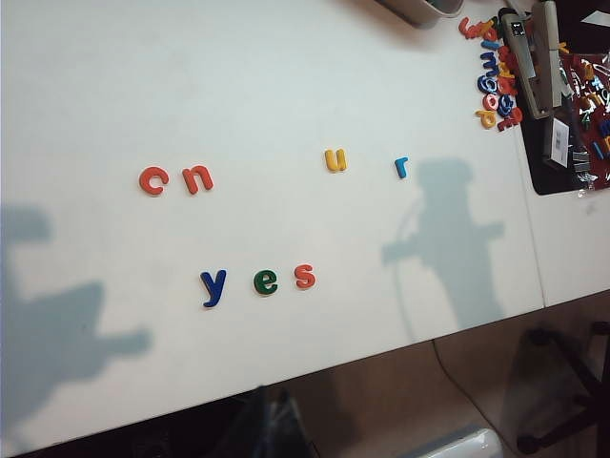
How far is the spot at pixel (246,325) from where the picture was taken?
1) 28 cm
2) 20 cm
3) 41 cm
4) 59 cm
3)
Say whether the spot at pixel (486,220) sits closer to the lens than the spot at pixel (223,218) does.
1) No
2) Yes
1)
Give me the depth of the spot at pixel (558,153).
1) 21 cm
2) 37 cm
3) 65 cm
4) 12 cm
3)
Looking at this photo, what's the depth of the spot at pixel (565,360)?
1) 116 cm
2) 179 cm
2)
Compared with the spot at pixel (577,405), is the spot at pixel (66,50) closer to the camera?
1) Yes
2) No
1)
